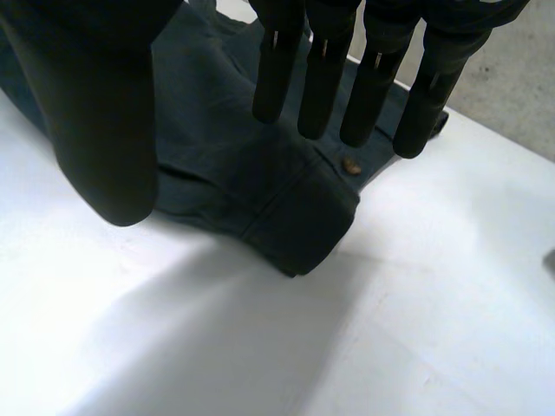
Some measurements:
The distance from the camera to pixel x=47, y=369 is 5 inches.
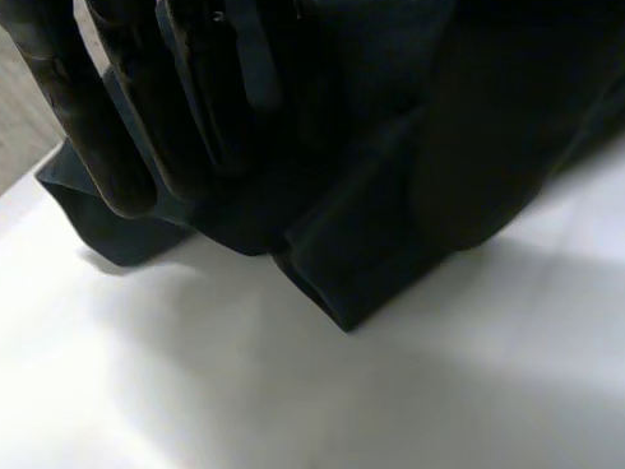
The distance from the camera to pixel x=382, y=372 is 4 inches.
